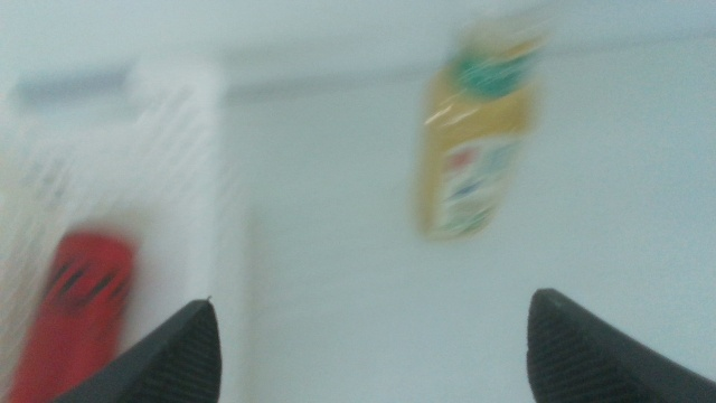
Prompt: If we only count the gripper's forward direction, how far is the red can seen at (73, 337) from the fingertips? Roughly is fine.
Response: The approach-axis offset between the TCP and the red can seen at (73, 337) is 7 inches.

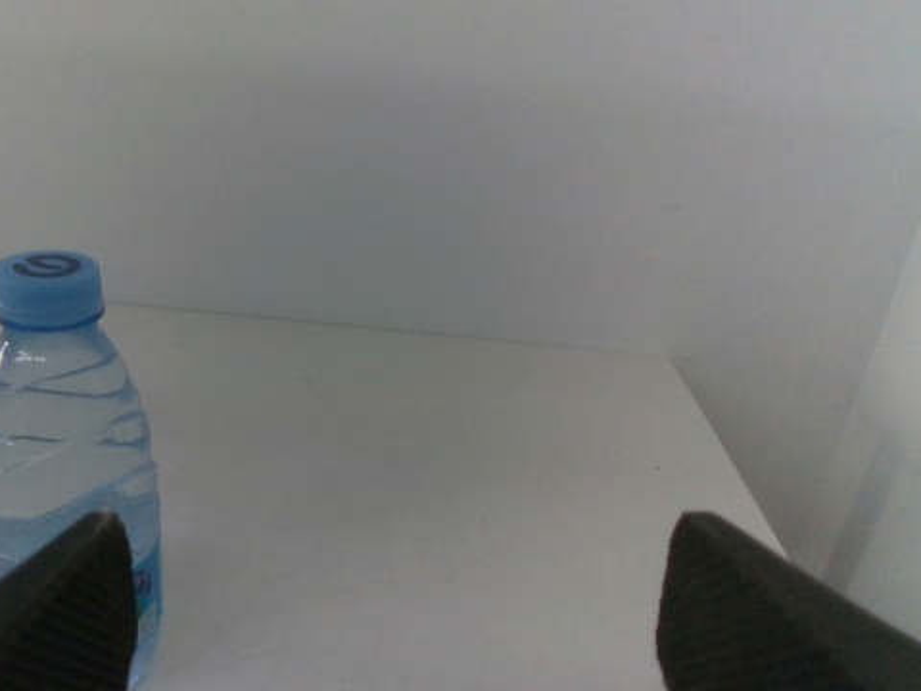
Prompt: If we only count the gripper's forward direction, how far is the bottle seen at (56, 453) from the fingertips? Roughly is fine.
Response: The approach-axis offset between the TCP and the bottle seen at (56, 453) is 6 inches.

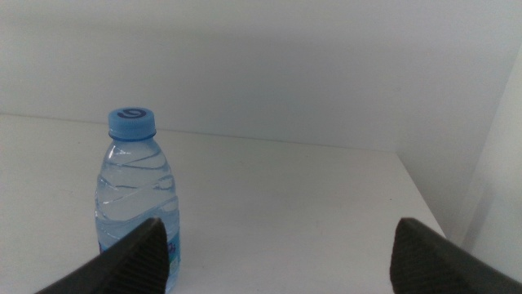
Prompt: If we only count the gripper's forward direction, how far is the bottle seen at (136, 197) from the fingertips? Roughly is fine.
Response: The approach-axis offset between the TCP and the bottle seen at (136, 197) is 6 inches.

